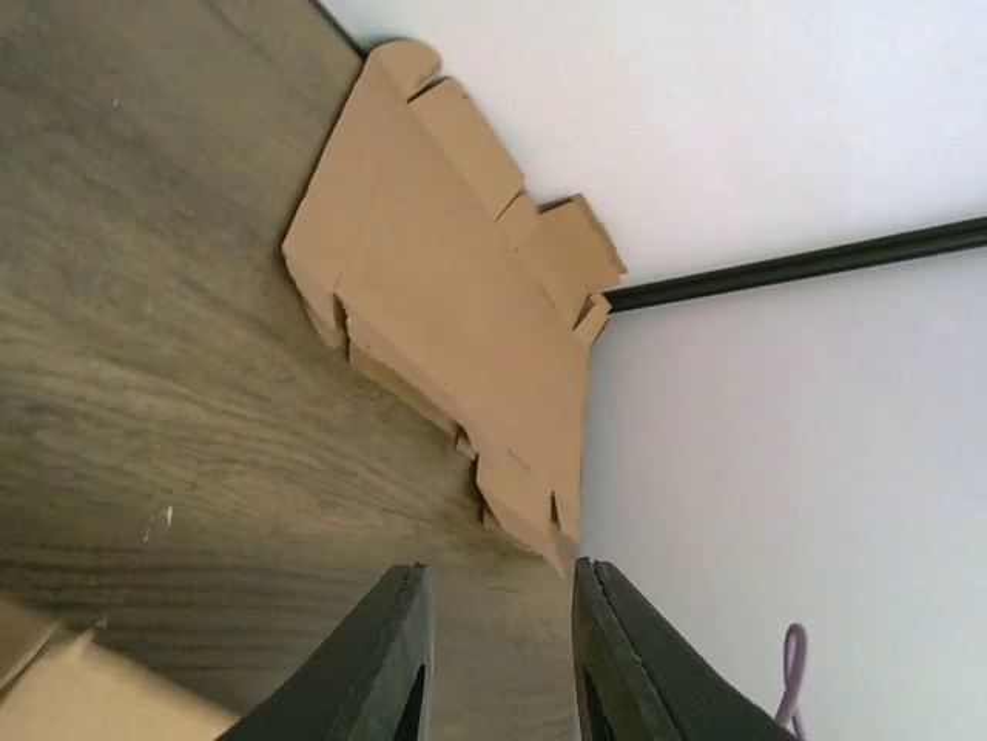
sideways alignment to the wood grain @ 210,487 - 18.5 centimeters to the left
fingers to the wood grain @ 210,487 forward along the tool axis - 24.6 centimeters
